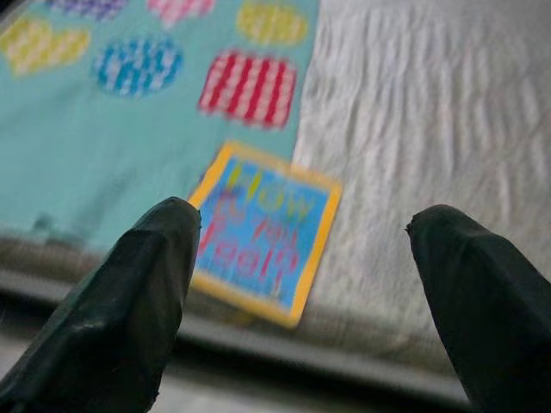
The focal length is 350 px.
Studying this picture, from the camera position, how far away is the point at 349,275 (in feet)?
1.309

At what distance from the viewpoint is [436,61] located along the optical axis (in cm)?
61.6

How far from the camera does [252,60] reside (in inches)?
22.31

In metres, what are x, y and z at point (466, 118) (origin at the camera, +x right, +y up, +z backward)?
(0.298, 0.135, -0.545)

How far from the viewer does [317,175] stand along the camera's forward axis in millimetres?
464

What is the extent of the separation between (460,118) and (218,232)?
0.417 metres

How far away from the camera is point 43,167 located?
0.427 m

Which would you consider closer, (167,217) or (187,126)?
(167,217)

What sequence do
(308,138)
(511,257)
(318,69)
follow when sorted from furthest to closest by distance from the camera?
1. (318,69)
2. (308,138)
3. (511,257)

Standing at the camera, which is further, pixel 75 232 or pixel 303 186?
pixel 303 186

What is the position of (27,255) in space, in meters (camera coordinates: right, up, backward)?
(-0.275, -0.056, -0.390)

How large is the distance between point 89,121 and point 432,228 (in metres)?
0.493

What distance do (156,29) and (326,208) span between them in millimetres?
426

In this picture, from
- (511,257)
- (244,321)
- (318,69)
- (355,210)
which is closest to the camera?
(511,257)

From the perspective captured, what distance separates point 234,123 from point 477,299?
45.4 cm

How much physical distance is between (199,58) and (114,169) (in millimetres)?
240

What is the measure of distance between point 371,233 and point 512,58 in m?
0.485

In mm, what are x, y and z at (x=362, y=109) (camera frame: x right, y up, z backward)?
(134, 146, -539)

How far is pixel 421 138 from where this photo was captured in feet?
1.692

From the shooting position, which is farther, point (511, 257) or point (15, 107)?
point (15, 107)

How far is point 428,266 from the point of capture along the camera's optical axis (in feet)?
0.300

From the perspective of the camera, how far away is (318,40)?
62.2 cm

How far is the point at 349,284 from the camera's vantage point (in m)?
0.394
